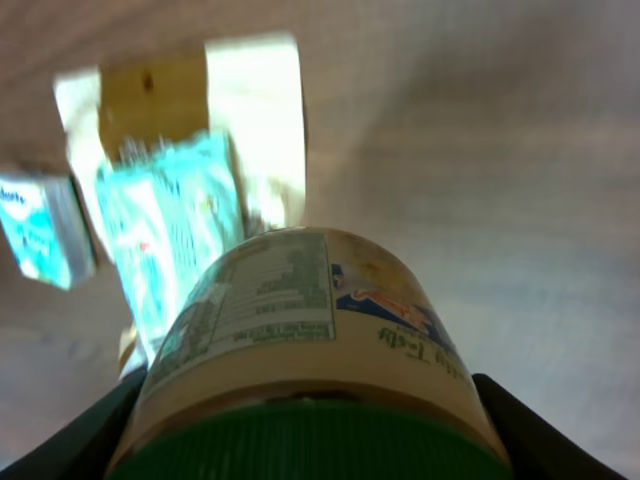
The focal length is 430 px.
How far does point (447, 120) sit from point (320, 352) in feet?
0.449

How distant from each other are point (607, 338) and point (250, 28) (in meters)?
0.209

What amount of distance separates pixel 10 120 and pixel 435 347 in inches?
12.58

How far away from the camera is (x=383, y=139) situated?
0.621 ft

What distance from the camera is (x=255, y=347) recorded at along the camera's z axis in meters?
0.069

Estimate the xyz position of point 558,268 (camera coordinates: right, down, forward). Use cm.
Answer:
(10.2, 1.2, 18.4)

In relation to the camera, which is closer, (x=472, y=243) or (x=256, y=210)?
(x=472, y=243)

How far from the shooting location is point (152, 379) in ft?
0.252

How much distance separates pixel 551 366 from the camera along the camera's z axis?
0.205 metres

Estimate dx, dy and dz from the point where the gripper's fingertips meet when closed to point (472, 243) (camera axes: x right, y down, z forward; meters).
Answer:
(0.069, -0.033, 0.099)

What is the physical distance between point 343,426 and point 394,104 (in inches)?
5.96

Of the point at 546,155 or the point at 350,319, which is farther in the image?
the point at 546,155

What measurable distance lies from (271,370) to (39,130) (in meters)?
0.287

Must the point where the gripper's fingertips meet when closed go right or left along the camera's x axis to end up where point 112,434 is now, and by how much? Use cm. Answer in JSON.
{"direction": "left", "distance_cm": 3.4}

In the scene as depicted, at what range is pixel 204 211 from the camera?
199mm

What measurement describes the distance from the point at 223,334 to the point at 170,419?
0.055ft

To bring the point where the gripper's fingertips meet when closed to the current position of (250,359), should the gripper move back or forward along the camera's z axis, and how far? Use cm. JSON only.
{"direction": "back", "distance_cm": 2.8}

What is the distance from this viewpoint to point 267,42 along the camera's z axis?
0.625 feet

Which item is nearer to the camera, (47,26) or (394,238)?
(394,238)

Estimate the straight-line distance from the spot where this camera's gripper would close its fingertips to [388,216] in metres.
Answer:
0.123

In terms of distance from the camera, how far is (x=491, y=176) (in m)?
0.178

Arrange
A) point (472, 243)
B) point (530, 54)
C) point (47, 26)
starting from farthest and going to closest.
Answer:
point (47, 26), point (472, 243), point (530, 54)

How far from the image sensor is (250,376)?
2.50 inches

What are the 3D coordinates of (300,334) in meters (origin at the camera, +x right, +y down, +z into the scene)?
(-0.003, 0.015, 0.071)

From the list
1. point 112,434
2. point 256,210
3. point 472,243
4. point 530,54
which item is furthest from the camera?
point 256,210

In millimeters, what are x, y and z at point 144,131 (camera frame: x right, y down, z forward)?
(-89, -55, 219)

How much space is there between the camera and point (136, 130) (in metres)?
0.222
